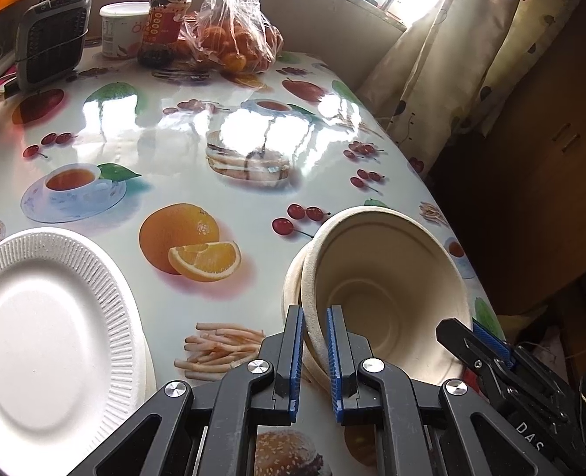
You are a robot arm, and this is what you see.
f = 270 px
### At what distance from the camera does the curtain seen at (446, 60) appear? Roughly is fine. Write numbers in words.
Forty-three centimetres

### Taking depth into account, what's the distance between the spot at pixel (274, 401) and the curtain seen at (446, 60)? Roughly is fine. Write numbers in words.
Sixty-seven centimetres

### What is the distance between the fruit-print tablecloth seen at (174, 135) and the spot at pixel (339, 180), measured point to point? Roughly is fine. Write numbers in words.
Twenty centimetres

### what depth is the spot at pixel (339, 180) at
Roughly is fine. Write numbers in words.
Thirty-two centimetres

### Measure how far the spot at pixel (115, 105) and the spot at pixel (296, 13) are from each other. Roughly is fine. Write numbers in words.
Fifty-one centimetres

